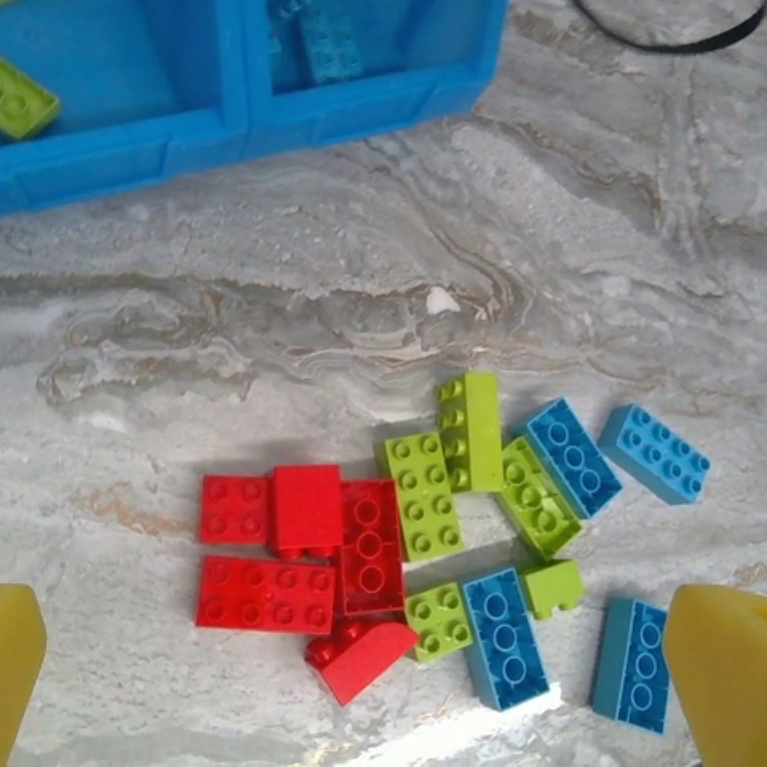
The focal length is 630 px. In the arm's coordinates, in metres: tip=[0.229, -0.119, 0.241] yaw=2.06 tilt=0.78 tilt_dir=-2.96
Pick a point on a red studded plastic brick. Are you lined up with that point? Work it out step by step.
Red studded plastic brick: pixel (251, 595)
Going straight down, the gripper lands at: (220, 587)
Error right in the image: about 0.015 m
Error up in the image: about -0.004 m
Image right, in the arm's axes = (cos(yaw), sin(yaw)) = (cos(2.06), sin(2.06)) = (-0.470, 0.883)
Image up, in the arm's axes = (-sin(yaw), cos(yaw)) = (-0.883, -0.470)
Move = error right * image right + error up * image up = 0.015 * (-0.470, 0.883) + (-0.004) * (-0.883, -0.470) = (-0.004, 0.015) m
Target = tip + move = (0.229, -0.119) + (-0.004, 0.015) = (0.225, -0.104) m
Length of the move = sqrt((-0.004)^2 + 0.015^2) = 0.016 m
Lined up (within 0.02 m)? 0.016 < 0.02, so yes
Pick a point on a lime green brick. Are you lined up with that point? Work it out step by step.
Lime green brick: pixel (468, 398)
Going straight down, the gripper lands at: (220, 587)
Error right in the image: about 0.124 m
Error up in the image: about 0.095 m
Image right, in the arm's axes = (cos(yaw), sin(yaw)) = (cos(2.06), sin(2.06)) = (-0.470, 0.883)
Image up, in the arm's axes = (-sin(yaw), cos(yaw)) = (-0.883, -0.470)
Move = error right * image right + error up * image up = 0.124 * (-0.470, 0.883) + 0.095 * (-0.883, -0.470) = (-0.142, 0.065) m
Target = tip + move = (0.229, -0.119) + (-0.142, 0.065) = (0.087, -0.054) m
Length of the move = sqrt((-0.142)^2 + 0.065^2) = 0.156 m
Lined up (within 0.02 m)? 0.156 >= 0.02, so no
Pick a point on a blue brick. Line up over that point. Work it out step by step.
Blue brick: pixel (639, 443)
Going straight down, the gripper lands at: (220, 587)
Error right in the image: about 0.241 m
Error up in the image: about 0.078 m
Image right, in the arm's axes = (cos(yaw), sin(yaw)) = (cos(2.06), sin(2.06)) = (-0.470, 0.883)
Image up, in the arm's axes = (-sin(yaw), cos(yaw)) = (-0.883, -0.470)
Move = error right * image right + error up * image up = 0.241 * (-0.470, 0.883) + 0.078 * (-0.883, -0.470) = (-0.182, 0.176) m
Target = tip + move = (0.229, -0.119) + (-0.182, 0.176) = (0.047, 0.057) m
Length of the move = sqrt((-0.182)^2 + 0.176^2) = 0.253 m
Lined up to begin with (within 0.02 m)? 0.253 >= 0.02, so no
